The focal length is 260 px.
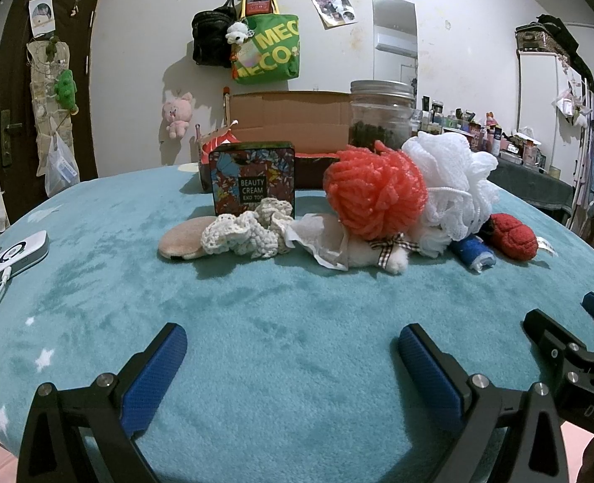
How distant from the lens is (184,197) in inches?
11.03

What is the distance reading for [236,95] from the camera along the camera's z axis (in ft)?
1.469

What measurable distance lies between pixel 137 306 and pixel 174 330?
4.6 centimetres

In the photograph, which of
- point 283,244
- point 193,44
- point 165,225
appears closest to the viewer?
point 283,244

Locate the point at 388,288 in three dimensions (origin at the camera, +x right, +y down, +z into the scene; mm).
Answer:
(52, 26, 139)

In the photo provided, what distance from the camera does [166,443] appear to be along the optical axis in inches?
2.31

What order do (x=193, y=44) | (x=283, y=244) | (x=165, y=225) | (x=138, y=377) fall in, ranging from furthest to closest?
(x=193, y=44)
(x=165, y=225)
(x=283, y=244)
(x=138, y=377)

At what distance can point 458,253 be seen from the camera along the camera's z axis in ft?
0.549

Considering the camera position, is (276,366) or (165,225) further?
(165,225)

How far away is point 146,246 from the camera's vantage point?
17.7cm

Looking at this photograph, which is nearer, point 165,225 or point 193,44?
point 165,225

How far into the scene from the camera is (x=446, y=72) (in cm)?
114.4

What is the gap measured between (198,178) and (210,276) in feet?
0.849

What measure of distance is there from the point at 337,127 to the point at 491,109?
164.9cm

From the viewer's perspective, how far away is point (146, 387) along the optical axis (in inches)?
2.58

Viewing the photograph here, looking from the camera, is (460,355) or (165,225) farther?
(165,225)

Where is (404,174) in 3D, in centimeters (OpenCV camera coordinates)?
(6.0, -3.8, 13.2)

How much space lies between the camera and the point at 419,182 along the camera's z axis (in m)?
0.135

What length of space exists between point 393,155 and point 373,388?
0.423 ft

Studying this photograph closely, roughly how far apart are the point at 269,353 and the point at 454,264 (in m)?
0.142

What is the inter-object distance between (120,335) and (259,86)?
4.529 ft

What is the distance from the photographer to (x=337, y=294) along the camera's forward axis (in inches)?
5.27

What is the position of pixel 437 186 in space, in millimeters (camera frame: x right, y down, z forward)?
(95, -38, 153)
